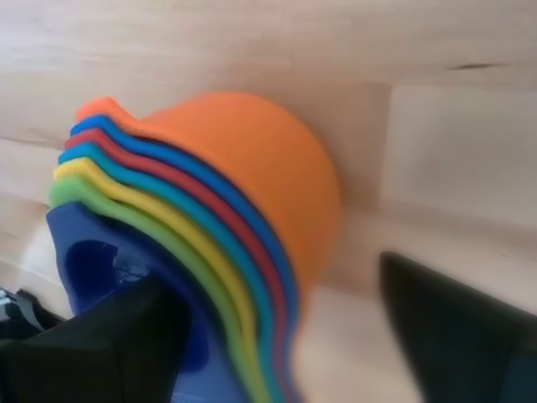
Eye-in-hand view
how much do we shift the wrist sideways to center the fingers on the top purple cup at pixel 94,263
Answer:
Left 5.7 centimetres.
